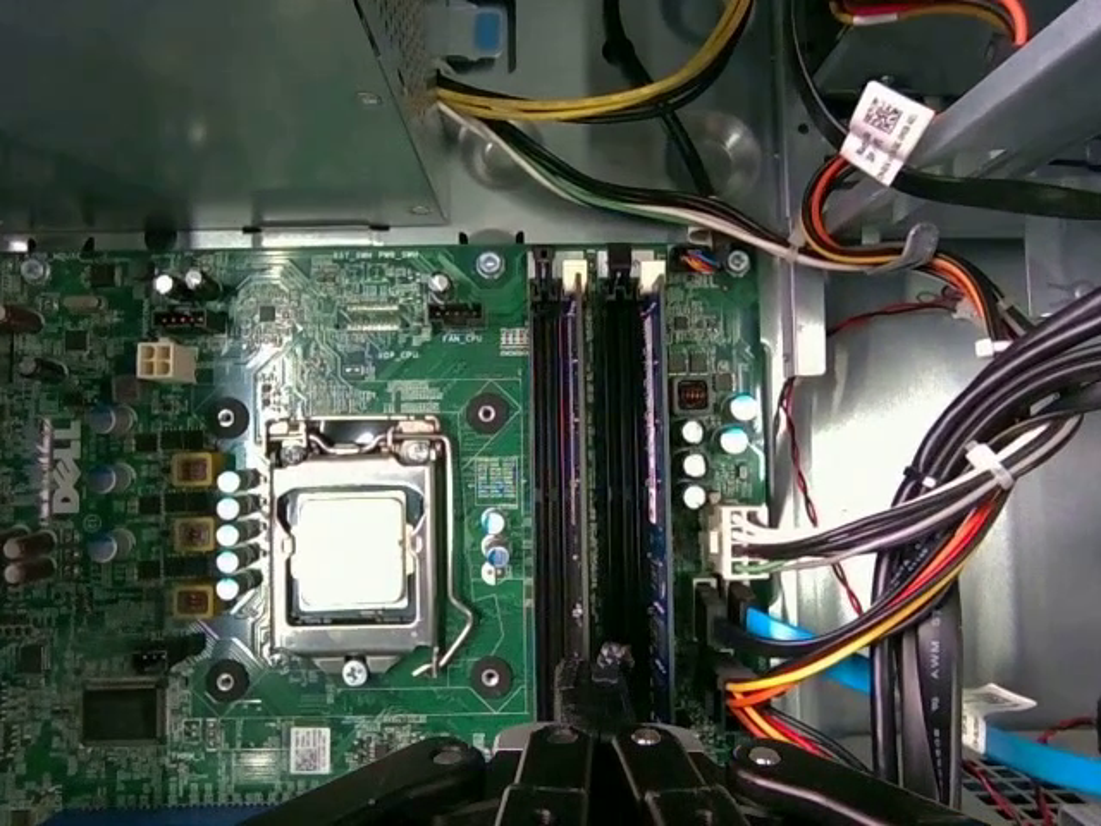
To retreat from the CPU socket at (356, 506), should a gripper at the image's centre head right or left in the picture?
right
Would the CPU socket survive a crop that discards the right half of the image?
yes
